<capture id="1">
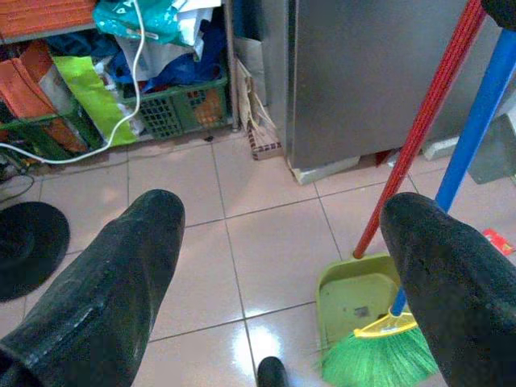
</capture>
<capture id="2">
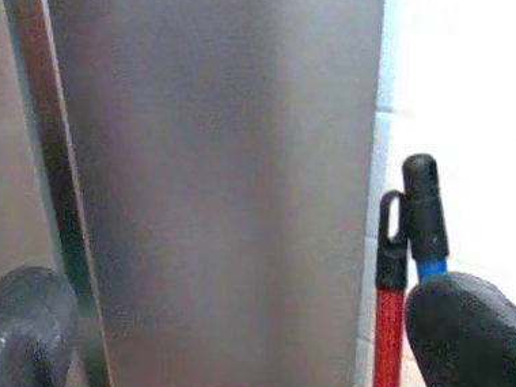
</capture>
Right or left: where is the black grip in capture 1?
Left
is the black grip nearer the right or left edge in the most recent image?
Right
